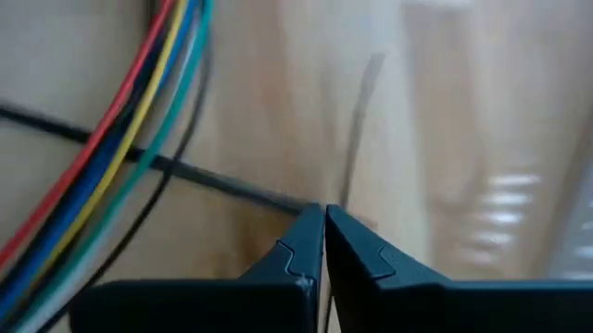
Which would the camera see as farther away: the spot at 283,218 or the spot at 410,305?
[A] the spot at 410,305
[B] the spot at 283,218
Answer: B
How long would a straight line from the spot at 410,305 to the spot at 283,218 be?
[A] 72 millimeters
[B] 114 millimeters
[C] 182 millimeters
[D] 289 millimeters
Answer: A
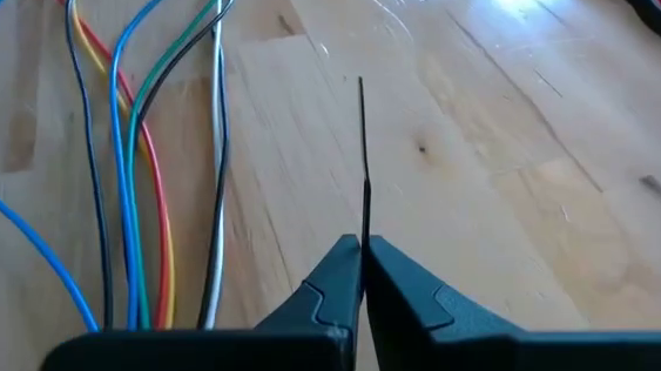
Which would the camera see as farther away: the spot at 357,275 or the spot at 372,181?
[A] the spot at 357,275
[B] the spot at 372,181
Answer: B
How long would a straight line from the spot at 372,181 to the spot at 506,249 be?
[A] 30 millimeters
[B] 57 millimeters
Answer: B
